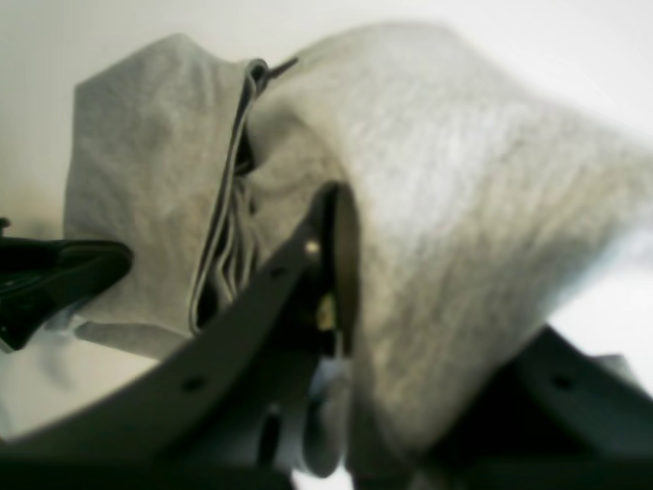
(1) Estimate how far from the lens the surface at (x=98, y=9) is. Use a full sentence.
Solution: Measured from the camera, the surface at (x=98, y=9) is 44.4 centimeters away.
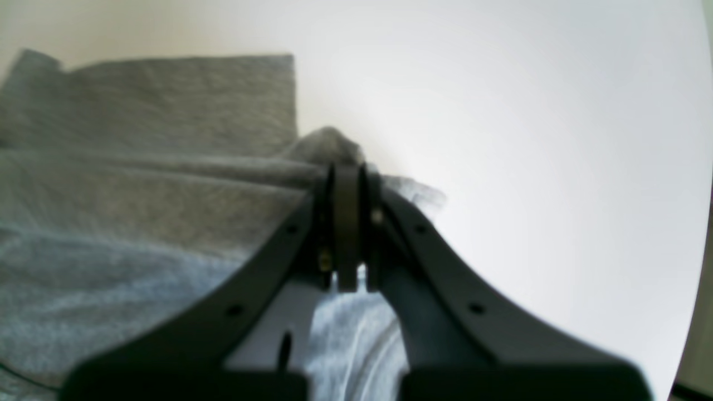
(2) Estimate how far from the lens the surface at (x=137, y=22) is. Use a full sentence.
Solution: Measured from the camera, the surface at (x=137, y=22) is 19.9 centimeters away.
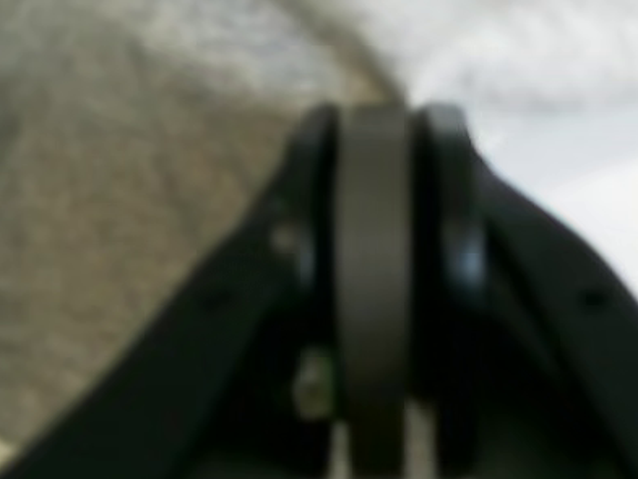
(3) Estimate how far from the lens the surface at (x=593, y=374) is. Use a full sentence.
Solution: Measured from the camera, the surface at (x=593, y=374) is 7.2 centimeters away.
